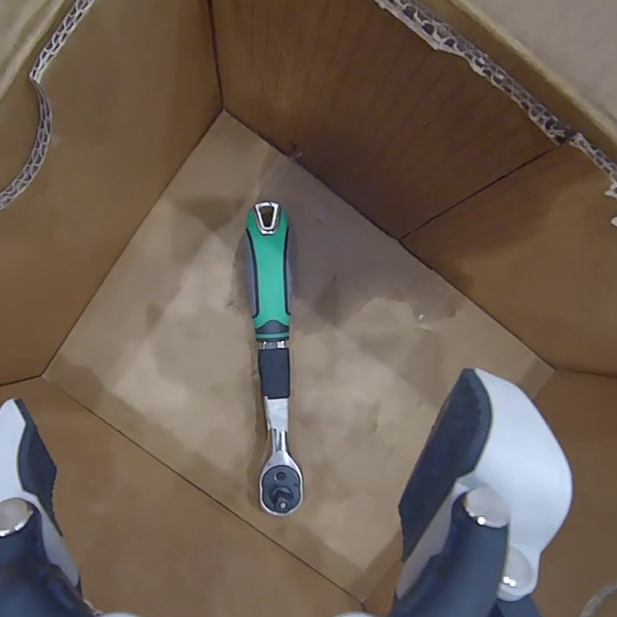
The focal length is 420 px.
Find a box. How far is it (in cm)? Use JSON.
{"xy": [221, 56], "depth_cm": 22.0}
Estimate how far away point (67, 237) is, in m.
0.21
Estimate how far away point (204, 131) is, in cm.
27.6
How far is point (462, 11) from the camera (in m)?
0.12
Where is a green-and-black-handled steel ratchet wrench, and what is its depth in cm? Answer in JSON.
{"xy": [267, 223], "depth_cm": 26.2}
